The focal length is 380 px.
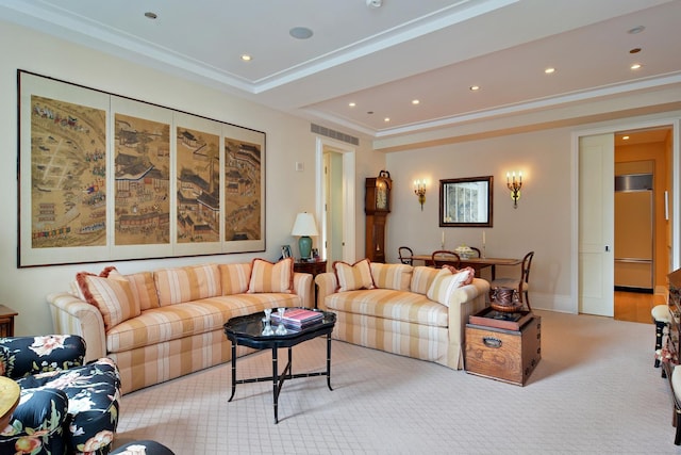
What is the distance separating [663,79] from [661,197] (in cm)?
381

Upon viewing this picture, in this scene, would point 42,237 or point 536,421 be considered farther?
point 42,237

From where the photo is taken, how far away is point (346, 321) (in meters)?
4.25

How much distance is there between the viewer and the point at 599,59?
386cm

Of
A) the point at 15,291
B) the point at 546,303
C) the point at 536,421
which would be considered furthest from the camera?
the point at 546,303

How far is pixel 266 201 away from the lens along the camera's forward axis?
514 centimetres

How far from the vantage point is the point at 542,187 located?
5.92 metres

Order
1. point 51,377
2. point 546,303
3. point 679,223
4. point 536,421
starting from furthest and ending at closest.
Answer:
point 546,303, point 679,223, point 536,421, point 51,377

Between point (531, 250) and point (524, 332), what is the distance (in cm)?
323

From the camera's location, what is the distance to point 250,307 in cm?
375

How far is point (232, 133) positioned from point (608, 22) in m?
3.88

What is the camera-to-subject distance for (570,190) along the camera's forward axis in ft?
18.6

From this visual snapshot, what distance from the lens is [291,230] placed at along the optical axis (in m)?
5.50

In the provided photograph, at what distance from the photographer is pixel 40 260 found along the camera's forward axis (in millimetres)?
3209

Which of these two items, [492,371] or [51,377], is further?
[492,371]

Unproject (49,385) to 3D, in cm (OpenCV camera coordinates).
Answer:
(-152, 82, 200)

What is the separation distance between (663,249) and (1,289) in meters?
9.62

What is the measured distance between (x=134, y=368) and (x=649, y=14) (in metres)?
4.91

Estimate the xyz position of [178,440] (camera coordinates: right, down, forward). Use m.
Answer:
(-0.98, 1.29, 2.32)

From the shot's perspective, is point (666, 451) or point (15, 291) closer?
point (666, 451)

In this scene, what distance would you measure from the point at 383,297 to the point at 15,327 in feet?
10.7

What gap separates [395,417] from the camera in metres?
2.62

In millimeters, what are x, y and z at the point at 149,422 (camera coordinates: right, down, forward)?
(-1260, 1285, 2527)
